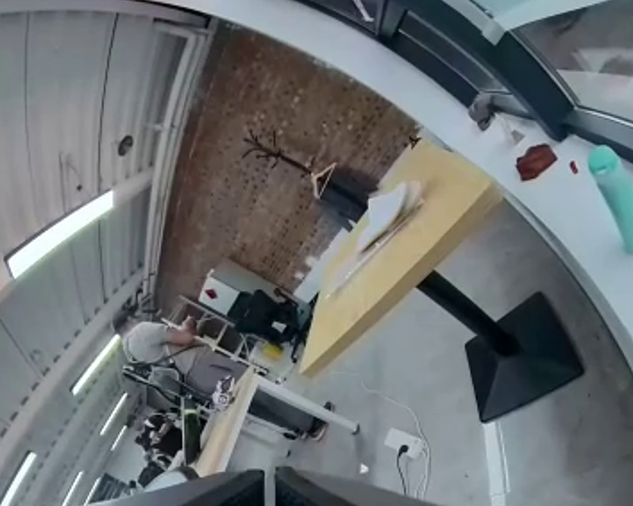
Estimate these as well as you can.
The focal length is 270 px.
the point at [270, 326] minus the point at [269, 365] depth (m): -1.30
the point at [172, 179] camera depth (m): 3.30
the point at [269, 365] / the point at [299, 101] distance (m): 3.70
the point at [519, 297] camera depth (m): 1.07
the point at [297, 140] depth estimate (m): 2.96
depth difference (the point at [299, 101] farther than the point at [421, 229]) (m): 2.22
